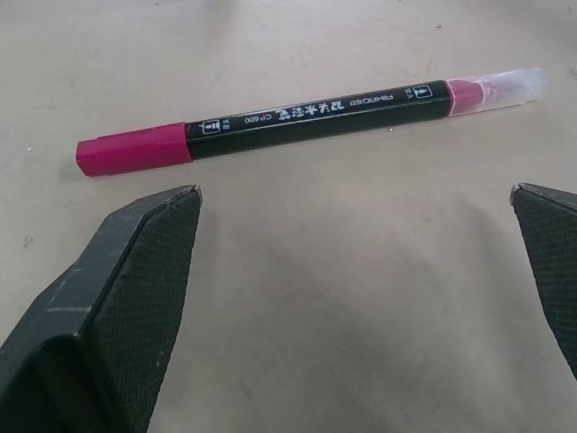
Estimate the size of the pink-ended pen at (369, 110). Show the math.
Actual span ≈ 13.9 cm
Edges: (76, 160), (542, 82)
Span in pixels = sqrt((542 - 76)^2 + (160 - 82)^2) = 472 px
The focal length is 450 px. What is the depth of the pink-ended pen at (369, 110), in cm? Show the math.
Distance from the camera = focal length * actual span / span in pixels = 450 * 13.9 / 472 = 13.3 cm
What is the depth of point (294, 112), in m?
0.13
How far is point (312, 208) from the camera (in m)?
0.12
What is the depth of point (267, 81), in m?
0.15
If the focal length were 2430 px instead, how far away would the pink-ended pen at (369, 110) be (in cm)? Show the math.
Distance from the camera = focal length * actual span / span in pixels = 2430 * 13.9 / 472 = 71.6 cm
